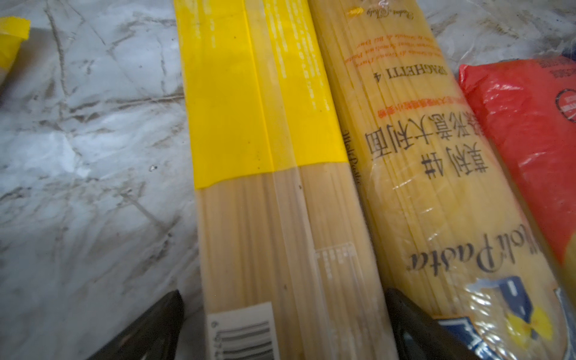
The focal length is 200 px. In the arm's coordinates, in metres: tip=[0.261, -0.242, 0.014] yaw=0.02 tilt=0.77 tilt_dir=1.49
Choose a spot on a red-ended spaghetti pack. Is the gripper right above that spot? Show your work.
Red-ended spaghetti pack: at (520, 94)
Going straight down, the gripper lands at: (282, 306)
Error right in the picture ≈ 0.128 m
Error up in the picture ≈ 0.099 m
Picture right, in the arm's axes = (cos(yaw), sin(yaw)) = (cos(0.02), sin(0.02)) = (1.000, 0.020)
Picture up, in the arm's axes = (-sin(yaw), cos(yaw)) = (-0.020, 1.000)
Move = error right × picture right + error up × picture up = 0.128 × (1.000, 0.020) + 0.099 × (-0.020, 1.000) = (0.126, 0.102) m
New position = tip + move = (0.261, -0.242) + (0.126, 0.102) = (0.387, -0.140) m
Distance to move = √(0.126² + 0.102²) = 0.162 m
Lined up (within 0.02 m)? 0.162 ≥ 0.02, so no
